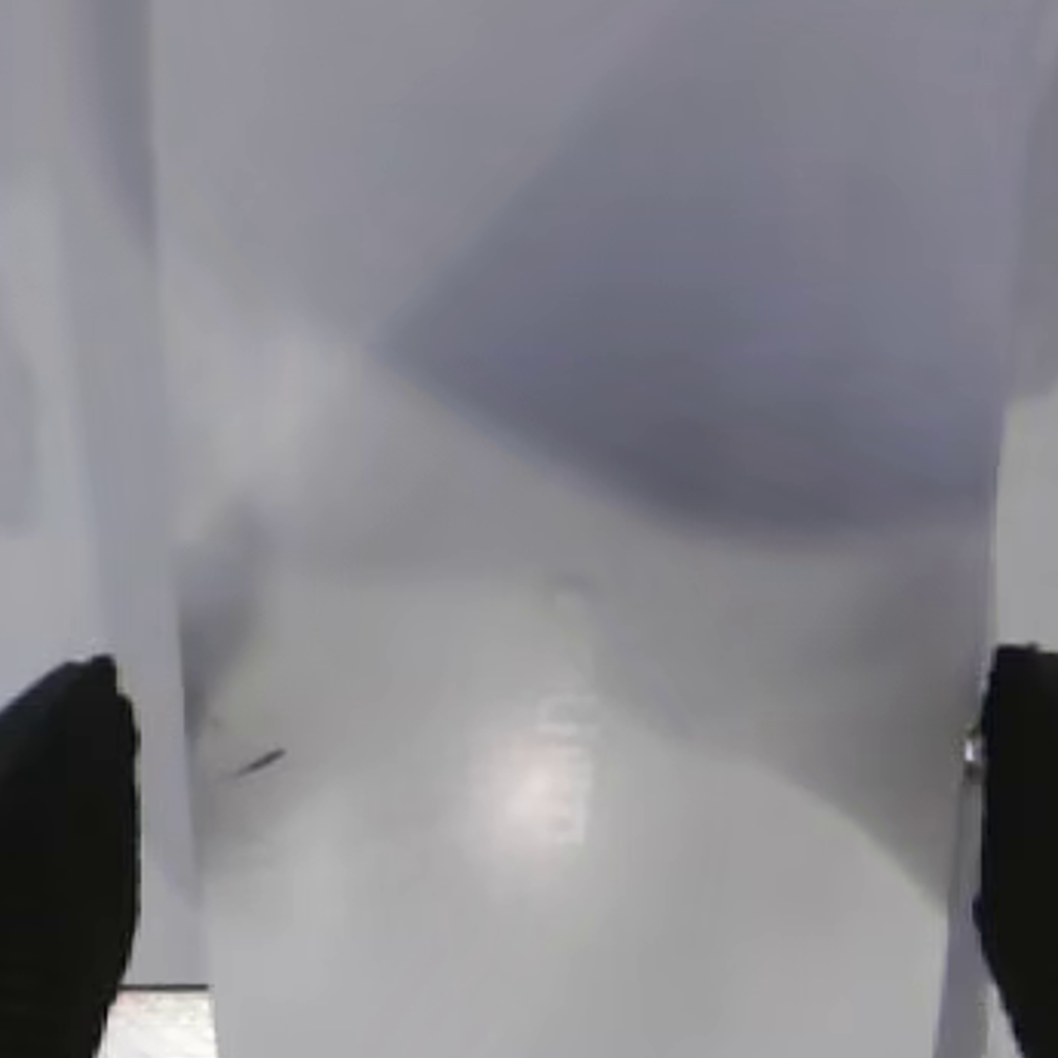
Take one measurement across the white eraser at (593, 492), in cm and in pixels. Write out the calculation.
Actual span ≈ 6.1 cm
Edges: (182, 492), (995, 492)
Apparent span = 995 - 182 = 813 px
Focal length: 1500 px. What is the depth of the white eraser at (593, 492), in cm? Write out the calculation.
Depth = focal length * actual span / apparent span = 1500 * 6.1 / 813 = 11.3 cm
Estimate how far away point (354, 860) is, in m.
0.12
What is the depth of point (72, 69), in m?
0.14
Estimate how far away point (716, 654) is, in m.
0.11
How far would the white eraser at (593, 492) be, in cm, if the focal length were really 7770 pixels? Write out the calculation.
Depth = focal length * actual span / apparent span = 7770 * 6.1 / 813 = 58.3 cm
